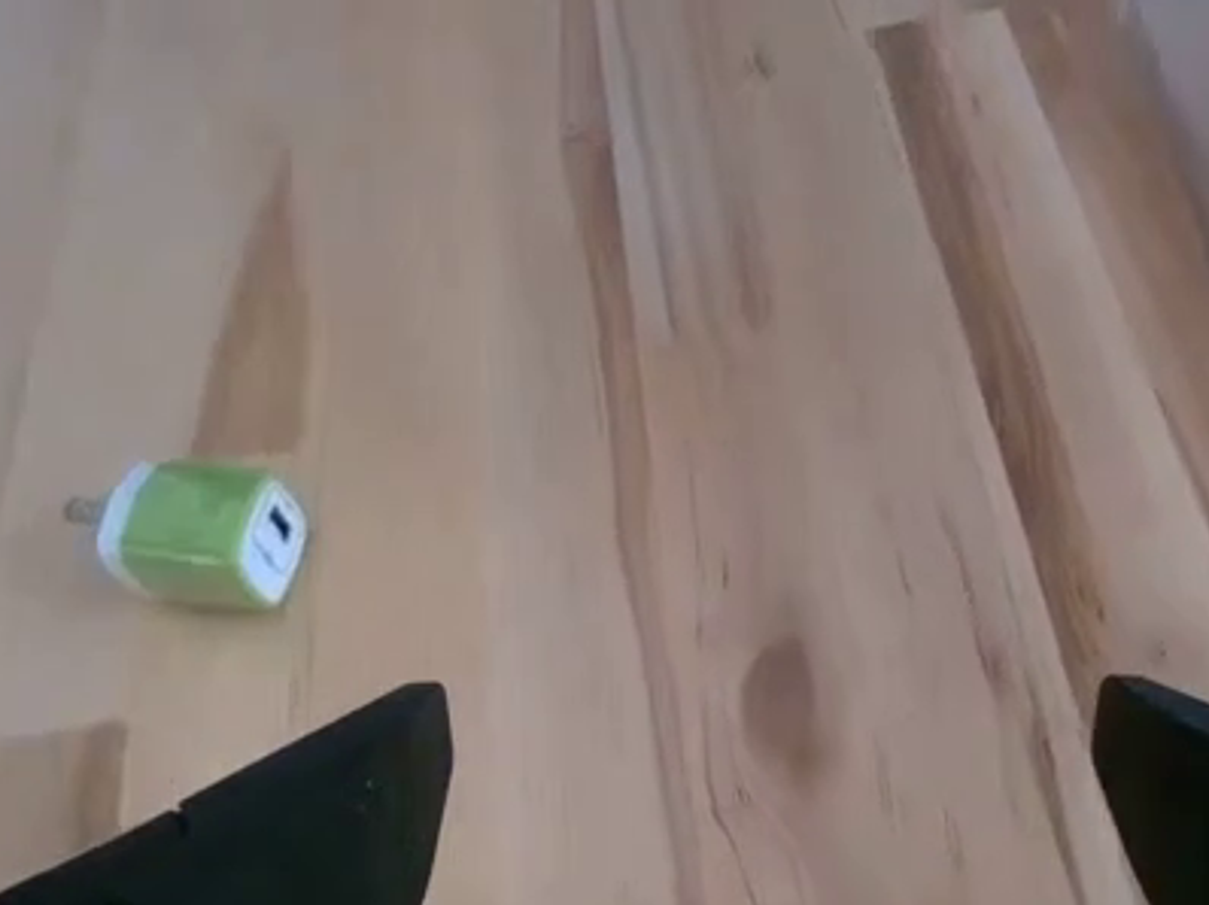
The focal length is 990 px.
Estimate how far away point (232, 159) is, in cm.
31.4
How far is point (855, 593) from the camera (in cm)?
23.6
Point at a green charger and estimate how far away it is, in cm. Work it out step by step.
Pixel: (198, 520)
Opposite edges: (176, 601), (196, 463)
Span in the image = sqrt((196 - 176)^2 + (601 - 463)^2) = 139 px
Physical span ≈ 3.3 cm
Distance = focal length * physical span / span in the image = 990 * 3.3 / 139 = 23.5 cm
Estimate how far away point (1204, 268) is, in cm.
27.0
